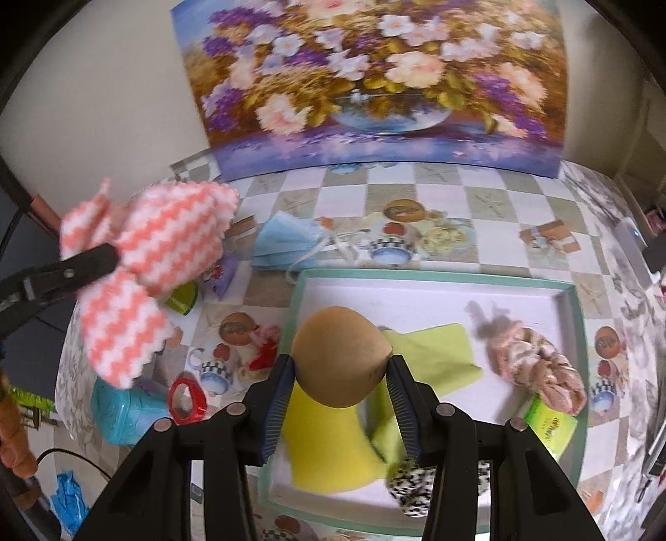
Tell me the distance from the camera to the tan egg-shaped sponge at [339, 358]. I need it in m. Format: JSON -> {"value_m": 0.114}
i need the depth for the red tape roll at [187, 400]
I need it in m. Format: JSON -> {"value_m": 0.247}
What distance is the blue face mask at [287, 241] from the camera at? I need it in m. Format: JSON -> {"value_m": 0.282}
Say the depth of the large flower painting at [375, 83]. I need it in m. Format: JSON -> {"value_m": 0.253}
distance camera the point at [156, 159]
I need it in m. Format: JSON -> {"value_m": 0.480}
